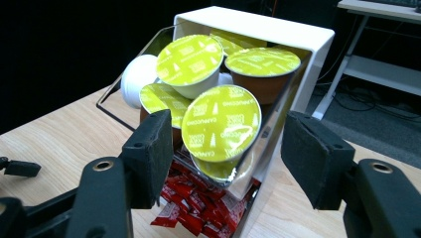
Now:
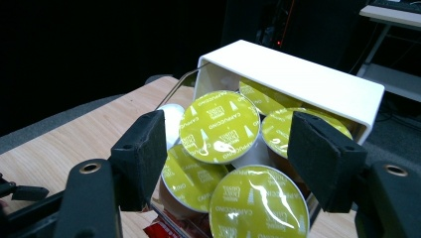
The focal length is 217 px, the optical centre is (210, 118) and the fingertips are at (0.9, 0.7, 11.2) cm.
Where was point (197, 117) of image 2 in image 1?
[170, 55]
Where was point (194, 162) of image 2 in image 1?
[169, 94]
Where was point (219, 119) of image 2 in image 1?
[189, 54]
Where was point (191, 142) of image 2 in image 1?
[165, 73]
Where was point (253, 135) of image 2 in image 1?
[217, 62]
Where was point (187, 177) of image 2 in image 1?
[162, 103]
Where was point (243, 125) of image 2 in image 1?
[209, 56]
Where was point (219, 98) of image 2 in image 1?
[190, 40]
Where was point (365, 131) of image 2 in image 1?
[311, 56]
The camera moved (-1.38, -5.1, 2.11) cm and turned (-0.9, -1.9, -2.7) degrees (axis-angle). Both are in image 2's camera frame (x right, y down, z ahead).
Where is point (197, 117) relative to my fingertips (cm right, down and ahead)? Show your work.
In image 1: (170, 55)
Lens distortion: small
With the camera's turn undone = (170, 55) rotated by (0.9, 1.9, 2.7) degrees = (180, 50)
Parallax in y = 50 - 117 = -67 px
Pixels from centre = 50 - 118 = -68 px
Depth = (focal length * move down - pixels from centre * move ahead) / parallax = (217 * (-5.1) - (-68) * 2.11) / (-67) = (-1106.7 - (-143.48)) / (-67) = -963.22 / (-67) = 14.4 cm
Right of the camera = (x - centre x) * depth / focal length = (197 - 210) * 14.4 / 217 = -0.9 cm
Down from the camera = (y - centre y) * depth / focal length = (117 - 118) * 14.4 / 217 = -0.1 cm
From the fingertips = (right, down, depth) - fingertips = (-0.9, -0.1, 14.4) - (0.9, 0.7, 11.2) = (-1.8, -0.8, 3.2) cm
Would the fingertips close on that exact spot? no
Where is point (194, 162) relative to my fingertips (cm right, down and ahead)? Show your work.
In image 1: (169, 94)
Lens distortion: small
With the camera's turn undone = (169, 94) rotated by (0.9, 1.9, 2.7) degrees = (178, 89)
Parallax in y = 89 - 162 = -73 px
Pixels from centre = 89 - 118 = -29 px
Depth = (focal length * move down - pixels from centre * move ahead) / parallax = (217 * (-5.1) - (-29) * 2.11) / (-73) = (-1106.7 - (-61.19)) / (-73) = -1045.51 / (-73) = 14.3 cm
Right of the camera = (x - centre x) * depth / focal length = (194 - 210) * 14.3 / 217 = -1.1 cm
Down from the camera = (y - centre y) * depth / focal length = (162 - 118) * 14.3 / 217 = 2.9 cm
From the fingertips = (right, down, depth) - fingertips = (-1.1, 2.9, 14.3) - (0.9, 0.7, 11.2) = (-2.0, 2.2, 3.1) cm
Would the fingertips close on that exact spot? no
